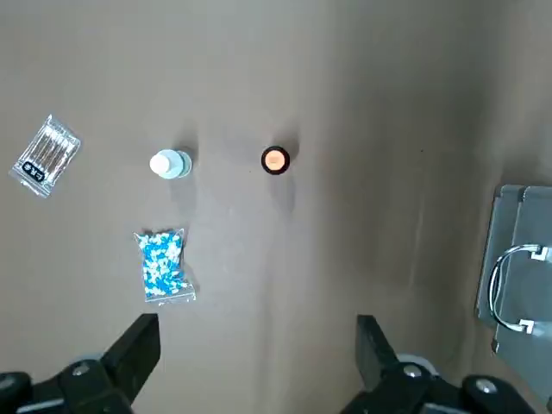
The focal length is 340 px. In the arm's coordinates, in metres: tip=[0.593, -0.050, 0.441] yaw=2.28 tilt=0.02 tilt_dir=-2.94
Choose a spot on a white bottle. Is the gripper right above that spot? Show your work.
White bottle: pixel (171, 164)
Where the gripper would land: (274, 212)
Error right in the image: about -0.155 m
Error up in the image: about 0.084 m
Image right, in the arm's axes = (cos(yaw), sin(yaw)) = (cos(2.28), sin(2.28)) = (-0.651, 0.759)
Image up, in the arm's axes = (-sin(yaw), cos(yaw)) = (-0.759, -0.651)
Move = error right * image right + error up * image up = -0.155 * (-0.651, 0.759) + 0.084 * (-0.759, -0.651) = (0.037, -0.172) m
Goal = tip + move = (0.593, -0.050) + (0.037, -0.172) = (0.630, -0.222) m
Distance to move = sqrt(0.037^2 + (-0.172)^2) = 0.176 m
Lined up (within 0.02 m)? 0.176 >= 0.02, so no
